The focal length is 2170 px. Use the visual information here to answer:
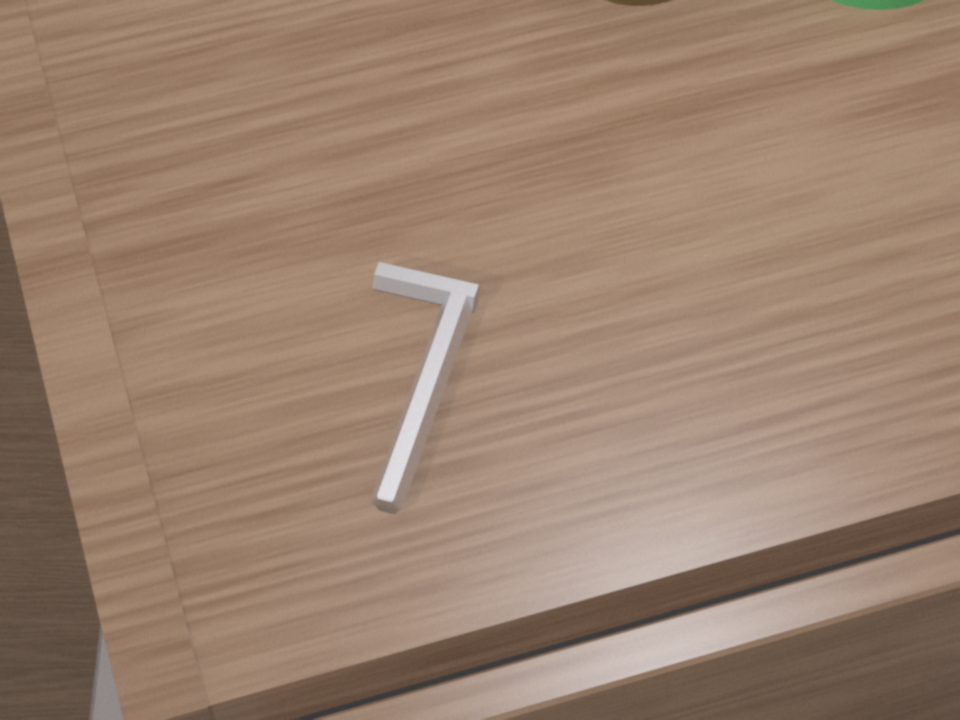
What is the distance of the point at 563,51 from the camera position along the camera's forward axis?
20.91 inches

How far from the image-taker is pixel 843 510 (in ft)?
1.503

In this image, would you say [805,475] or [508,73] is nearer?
[805,475]

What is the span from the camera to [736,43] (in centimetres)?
53.2

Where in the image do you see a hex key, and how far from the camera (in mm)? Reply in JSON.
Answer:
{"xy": [427, 375], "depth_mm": 471}

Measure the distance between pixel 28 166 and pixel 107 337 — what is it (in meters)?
0.054

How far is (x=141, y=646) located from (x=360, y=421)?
6.9cm

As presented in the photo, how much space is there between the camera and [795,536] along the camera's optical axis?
455 millimetres

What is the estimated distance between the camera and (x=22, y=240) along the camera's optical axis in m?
0.500

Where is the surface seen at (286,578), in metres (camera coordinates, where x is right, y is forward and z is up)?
(-0.040, 0.451, -0.045)

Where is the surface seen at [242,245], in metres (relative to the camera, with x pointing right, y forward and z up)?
(-0.055, 0.499, 0.026)

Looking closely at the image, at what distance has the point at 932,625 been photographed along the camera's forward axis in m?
0.483

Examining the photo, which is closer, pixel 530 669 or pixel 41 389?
pixel 530 669

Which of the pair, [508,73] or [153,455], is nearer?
[153,455]

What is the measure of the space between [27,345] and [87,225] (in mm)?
1381

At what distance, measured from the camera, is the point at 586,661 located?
1.509 ft

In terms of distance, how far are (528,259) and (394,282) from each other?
32 mm

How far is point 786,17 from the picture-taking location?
21.12 inches
